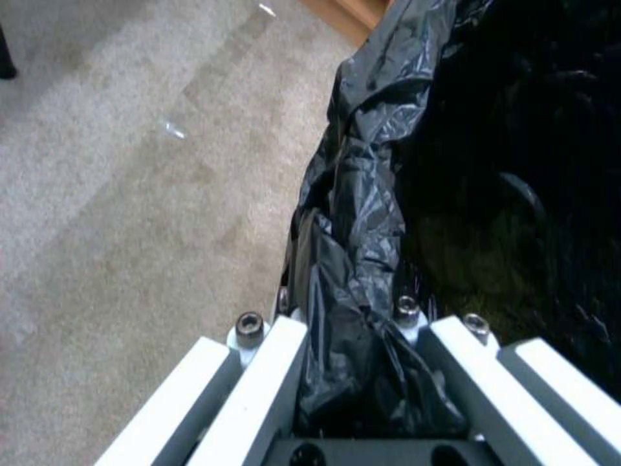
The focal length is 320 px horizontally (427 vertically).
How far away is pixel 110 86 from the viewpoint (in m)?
0.519

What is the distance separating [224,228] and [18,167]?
26.9cm

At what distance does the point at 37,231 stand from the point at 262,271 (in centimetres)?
28.9

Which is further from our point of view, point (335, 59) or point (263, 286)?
point (335, 59)

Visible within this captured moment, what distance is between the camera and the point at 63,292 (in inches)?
14.86

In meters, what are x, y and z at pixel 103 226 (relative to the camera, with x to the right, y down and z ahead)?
(-0.279, -0.006, 0.426)

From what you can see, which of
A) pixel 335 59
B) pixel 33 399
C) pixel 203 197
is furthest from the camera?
pixel 335 59

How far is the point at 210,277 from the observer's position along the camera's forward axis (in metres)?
0.459

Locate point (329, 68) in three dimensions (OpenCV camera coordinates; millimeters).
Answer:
(51, -315, 813)

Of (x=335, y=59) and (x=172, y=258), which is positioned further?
(x=335, y=59)

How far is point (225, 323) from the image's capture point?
1.446ft

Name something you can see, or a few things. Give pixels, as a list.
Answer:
- black bag liner (362,213)

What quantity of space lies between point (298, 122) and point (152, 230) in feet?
1.147

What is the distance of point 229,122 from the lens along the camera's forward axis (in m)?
0.594

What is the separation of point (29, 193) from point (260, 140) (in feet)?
1.145

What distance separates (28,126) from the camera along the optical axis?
1.439 ft

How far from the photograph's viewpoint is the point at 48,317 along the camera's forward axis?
1.185 feet

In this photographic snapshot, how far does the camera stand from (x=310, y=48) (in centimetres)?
81.2
